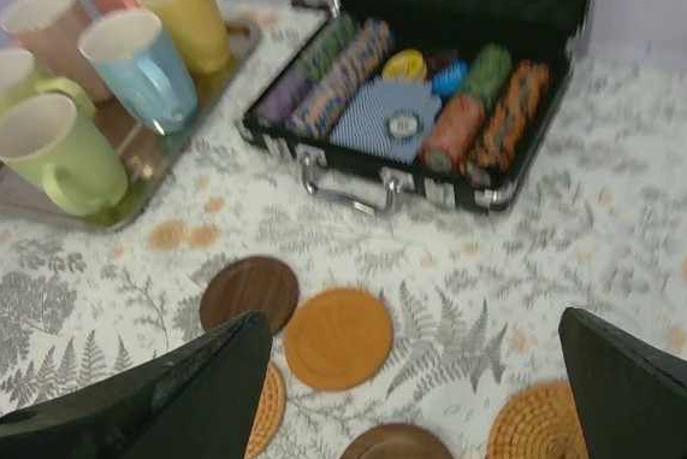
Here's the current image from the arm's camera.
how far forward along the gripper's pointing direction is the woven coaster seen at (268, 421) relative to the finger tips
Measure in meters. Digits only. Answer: 0.077
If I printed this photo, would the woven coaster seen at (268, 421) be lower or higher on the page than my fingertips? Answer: lower
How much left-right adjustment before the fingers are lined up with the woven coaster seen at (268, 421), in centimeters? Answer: 11.3 to the left
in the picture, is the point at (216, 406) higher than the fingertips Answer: no
